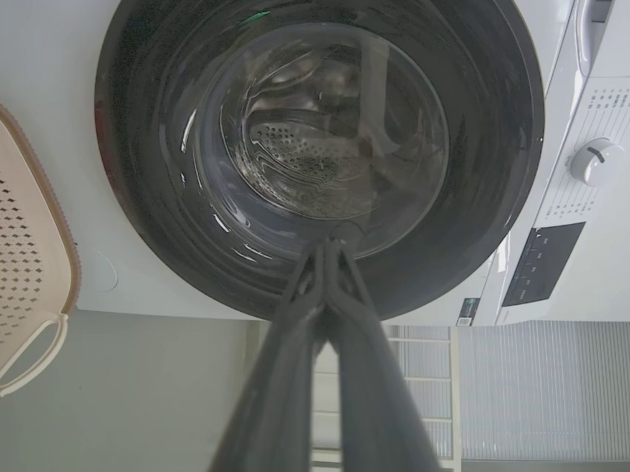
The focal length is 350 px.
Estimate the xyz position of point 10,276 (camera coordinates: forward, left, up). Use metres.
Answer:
(0.484, 0.414, -0.055)

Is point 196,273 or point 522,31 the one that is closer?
point 522,31

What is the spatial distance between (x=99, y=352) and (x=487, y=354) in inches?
78.60

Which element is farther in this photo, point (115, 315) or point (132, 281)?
point (115, 315)

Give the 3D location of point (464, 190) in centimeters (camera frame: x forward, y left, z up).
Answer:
(41.3, -17.8, 5.4)

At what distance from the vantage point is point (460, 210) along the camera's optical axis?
0.424m

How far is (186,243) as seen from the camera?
47.8cm

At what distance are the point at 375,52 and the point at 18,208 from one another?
1.569 ft

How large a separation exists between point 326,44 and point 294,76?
0.061m

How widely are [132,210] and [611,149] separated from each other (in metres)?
0.594

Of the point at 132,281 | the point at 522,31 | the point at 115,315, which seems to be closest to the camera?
the point at 522,31

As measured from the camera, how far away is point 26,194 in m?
0.440

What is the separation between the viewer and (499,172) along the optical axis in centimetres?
38.1

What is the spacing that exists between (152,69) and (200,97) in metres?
0.059

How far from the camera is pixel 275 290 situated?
509 millimetres

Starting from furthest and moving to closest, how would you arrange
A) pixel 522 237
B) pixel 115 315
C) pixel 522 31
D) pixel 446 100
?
pixel 115 315, pixel 522 237, pixel 446 100, pixel 522 31

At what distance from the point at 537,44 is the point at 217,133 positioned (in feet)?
1.254

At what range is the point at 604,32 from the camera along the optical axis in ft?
1.095

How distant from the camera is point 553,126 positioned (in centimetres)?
39.1

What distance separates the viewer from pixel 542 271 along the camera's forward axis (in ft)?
1.722

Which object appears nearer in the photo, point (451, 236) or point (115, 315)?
point (451, 236)

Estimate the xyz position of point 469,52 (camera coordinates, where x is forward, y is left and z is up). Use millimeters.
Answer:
(329, -150, 179)

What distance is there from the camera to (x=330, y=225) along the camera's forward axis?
0.540 m
